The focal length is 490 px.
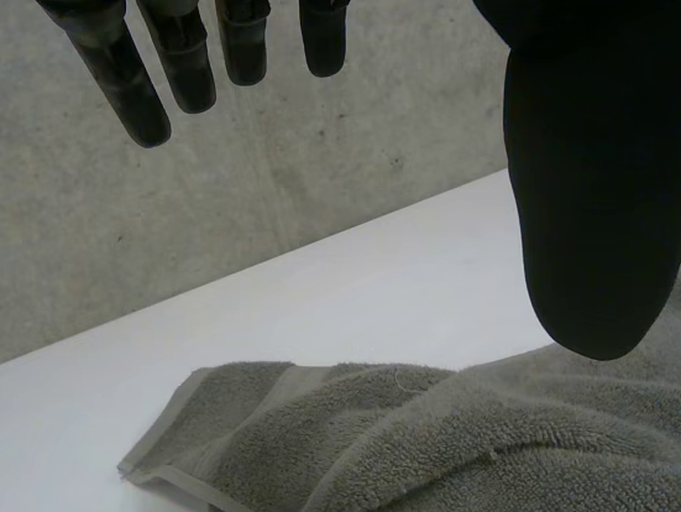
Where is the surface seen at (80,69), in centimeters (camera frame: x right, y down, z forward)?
(-30.1, -21.6, 55.6)

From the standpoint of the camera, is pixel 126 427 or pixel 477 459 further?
pixel 126 427

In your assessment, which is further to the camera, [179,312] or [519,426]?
[179,312]

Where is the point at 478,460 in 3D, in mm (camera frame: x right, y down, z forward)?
(68, 101, 239)

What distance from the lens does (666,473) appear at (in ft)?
0.685

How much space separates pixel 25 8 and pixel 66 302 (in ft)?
1.118

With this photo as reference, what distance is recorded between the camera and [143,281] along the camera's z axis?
0.645 metres

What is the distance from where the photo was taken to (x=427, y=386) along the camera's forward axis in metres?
0.317

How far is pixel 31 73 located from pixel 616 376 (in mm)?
637

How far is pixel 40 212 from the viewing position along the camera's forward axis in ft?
1.882

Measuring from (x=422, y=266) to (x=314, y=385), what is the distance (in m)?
0.255

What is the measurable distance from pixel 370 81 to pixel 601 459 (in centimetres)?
61.2

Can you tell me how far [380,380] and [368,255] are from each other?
1.071 feet

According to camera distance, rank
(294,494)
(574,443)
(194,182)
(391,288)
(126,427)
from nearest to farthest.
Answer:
(574,443), (294,494), (126,427), (391,288), (194,182)

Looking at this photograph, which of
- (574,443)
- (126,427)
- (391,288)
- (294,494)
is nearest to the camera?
(574,443)

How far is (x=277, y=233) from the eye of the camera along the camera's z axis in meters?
0.710

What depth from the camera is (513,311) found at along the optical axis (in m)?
0.430

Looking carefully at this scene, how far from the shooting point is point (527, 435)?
0.772 feet

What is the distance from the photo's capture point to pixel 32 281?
0.588m

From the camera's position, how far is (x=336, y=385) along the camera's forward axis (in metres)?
0.316

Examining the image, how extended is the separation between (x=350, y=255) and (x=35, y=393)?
39.0 cm

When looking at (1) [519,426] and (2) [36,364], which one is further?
(2) [36,364]

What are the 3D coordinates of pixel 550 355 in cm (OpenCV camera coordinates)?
(14.6, 6.9, 33.7)
